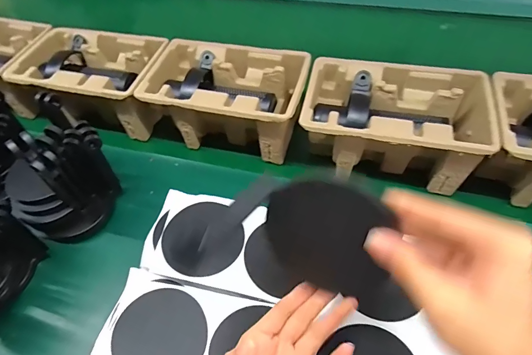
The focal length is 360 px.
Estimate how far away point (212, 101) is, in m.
0.50
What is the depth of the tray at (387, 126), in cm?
49.8
